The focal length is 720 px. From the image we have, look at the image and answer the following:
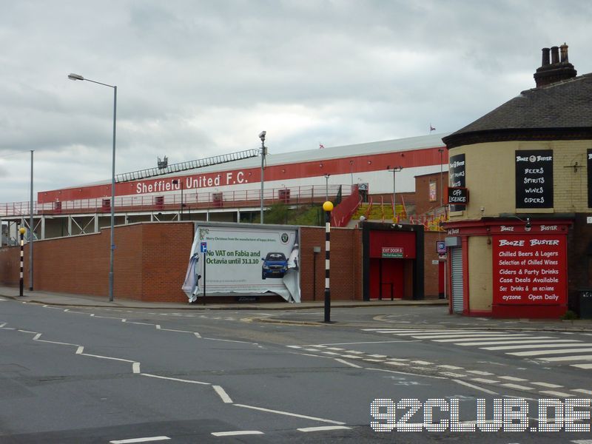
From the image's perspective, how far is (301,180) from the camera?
7256cm

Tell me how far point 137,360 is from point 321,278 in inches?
1081

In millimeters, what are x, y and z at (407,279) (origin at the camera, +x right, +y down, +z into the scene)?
(6939, 3573, 44938)

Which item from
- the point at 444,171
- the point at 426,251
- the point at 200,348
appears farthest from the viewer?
the point at 444,171

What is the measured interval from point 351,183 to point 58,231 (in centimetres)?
3355

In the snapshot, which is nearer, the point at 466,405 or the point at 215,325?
the point at 466,405

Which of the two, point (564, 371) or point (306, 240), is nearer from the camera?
point (564, 371)

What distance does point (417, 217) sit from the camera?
57469 mm

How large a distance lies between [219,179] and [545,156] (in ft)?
177

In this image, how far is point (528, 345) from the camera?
61.4ft

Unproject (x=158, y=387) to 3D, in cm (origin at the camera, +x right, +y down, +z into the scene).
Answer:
(-221, 266, 1159)

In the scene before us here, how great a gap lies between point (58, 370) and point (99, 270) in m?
31.6

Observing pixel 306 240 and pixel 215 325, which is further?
pixel 306 240

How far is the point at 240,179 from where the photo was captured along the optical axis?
76.1 meters

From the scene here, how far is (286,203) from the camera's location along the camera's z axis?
6469 centimetres

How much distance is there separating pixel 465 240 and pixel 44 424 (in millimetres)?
22595

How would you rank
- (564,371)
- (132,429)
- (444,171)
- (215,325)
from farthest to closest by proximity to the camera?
(444,171) > (215,325) > (564,371) > (132,429)

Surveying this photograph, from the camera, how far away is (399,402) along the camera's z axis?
1051 centimetres

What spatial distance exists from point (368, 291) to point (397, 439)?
113 ft

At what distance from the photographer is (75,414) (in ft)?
31.2

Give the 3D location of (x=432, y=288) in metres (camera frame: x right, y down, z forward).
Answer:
(8.70, 4.22, 45.94)

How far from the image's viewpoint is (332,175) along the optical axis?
7100 cm

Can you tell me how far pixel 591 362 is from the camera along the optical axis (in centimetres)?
1563
